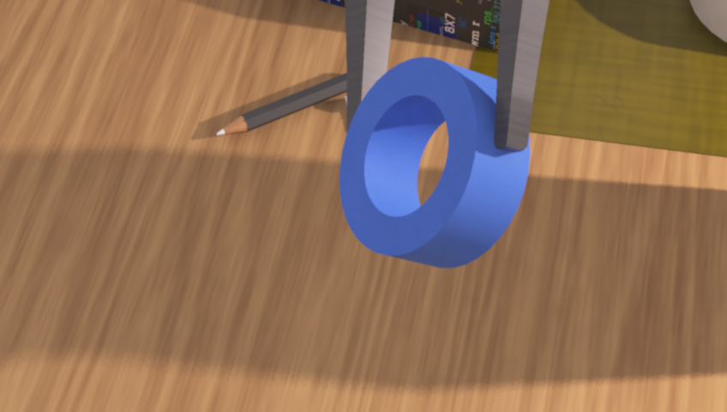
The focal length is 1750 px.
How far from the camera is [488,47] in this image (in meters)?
0.955

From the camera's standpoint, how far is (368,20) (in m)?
0.482

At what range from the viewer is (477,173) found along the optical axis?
43.2 cm

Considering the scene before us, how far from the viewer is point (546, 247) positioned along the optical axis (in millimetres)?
860

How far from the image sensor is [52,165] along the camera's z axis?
90.2cm

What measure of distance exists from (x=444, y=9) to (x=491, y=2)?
30mm

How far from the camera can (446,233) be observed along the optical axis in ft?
1.432

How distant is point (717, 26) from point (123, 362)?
14.74 inches

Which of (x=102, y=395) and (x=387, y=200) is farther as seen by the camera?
(x=102, y=395)

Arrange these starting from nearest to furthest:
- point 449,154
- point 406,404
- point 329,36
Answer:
point 449,154
point 406,404
point 329,36

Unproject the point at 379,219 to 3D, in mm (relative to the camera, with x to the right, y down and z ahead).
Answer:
(4, 3, 453)

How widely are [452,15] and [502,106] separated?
521mm

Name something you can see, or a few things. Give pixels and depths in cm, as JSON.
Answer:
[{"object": "pencil", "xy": [287, 106], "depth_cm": 91.7}]

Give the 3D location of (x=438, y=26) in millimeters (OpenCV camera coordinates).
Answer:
(41, -98, 960)

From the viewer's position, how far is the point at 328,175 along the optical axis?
2.935 feet

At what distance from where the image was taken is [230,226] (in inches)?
34.32

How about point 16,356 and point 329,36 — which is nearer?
point 16,356

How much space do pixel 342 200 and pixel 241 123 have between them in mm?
448
